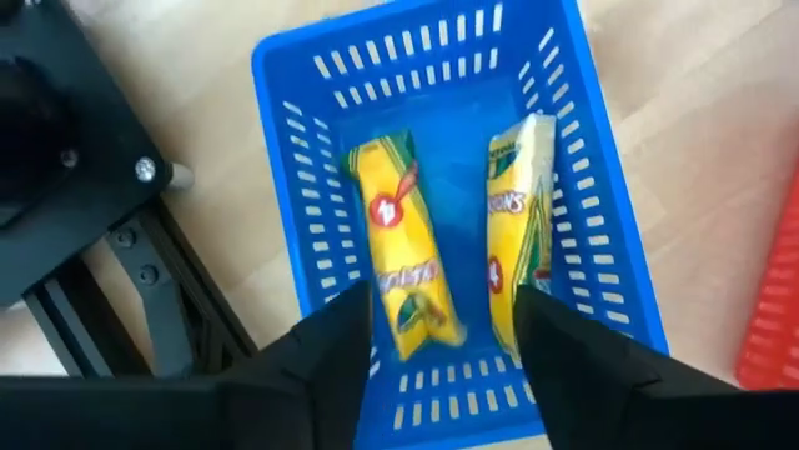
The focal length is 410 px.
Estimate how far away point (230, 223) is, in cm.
19.4
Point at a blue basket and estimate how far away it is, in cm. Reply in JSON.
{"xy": [440, 69], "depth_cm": 16.5}
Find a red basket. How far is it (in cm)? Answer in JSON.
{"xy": [767, 368], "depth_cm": 15.7}
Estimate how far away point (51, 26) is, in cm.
17.4
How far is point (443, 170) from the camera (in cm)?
18.0
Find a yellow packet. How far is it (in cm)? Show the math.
Position in the image: (381, 163)
Opposite edges: (374, 139), (428, 335)
Size in pixels = √((428 - 374)² + (335 - 139)²) = 203 px
Actual size ≈ 8.2 cm
Distance = focal length · actual size / size in pixels = 410 · 8.2 / 203 = 16.6 cm
